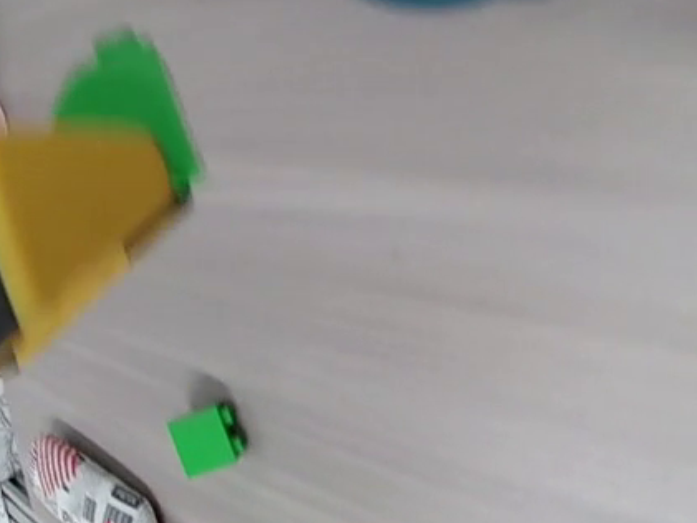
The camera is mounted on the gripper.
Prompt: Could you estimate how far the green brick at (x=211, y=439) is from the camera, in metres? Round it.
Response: about 0.35 metres

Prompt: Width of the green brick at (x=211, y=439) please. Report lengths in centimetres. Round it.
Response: about 3 centimetres

